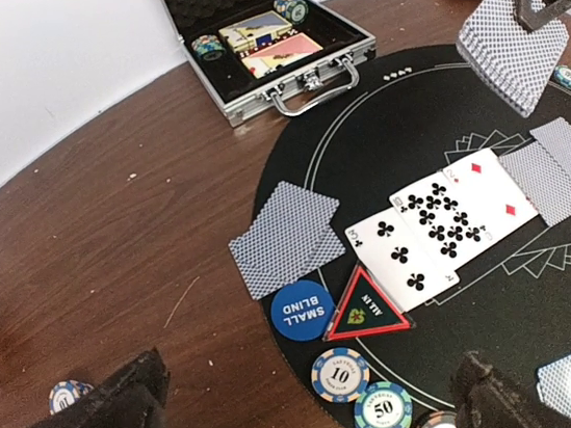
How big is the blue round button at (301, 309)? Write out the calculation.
Physical size: about 4.8 cm
Edge pixels: (288, 338), (314, 282)
Size in the image = sqrt((314 - 288)^2 + (338 - 282)^2) = 62 px
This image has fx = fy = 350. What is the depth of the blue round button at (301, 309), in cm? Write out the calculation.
Depth = focal length * physical size / size in the image = 350 * 4.8 / 62 = 27.1 cm
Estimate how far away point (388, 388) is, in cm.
21.3
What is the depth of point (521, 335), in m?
0.218
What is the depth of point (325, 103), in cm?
38.2
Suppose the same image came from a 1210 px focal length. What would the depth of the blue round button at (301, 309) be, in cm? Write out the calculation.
Depth = focal length * physical size / size in the image = 1210 * 4.8 / 62 = 93.7 cm
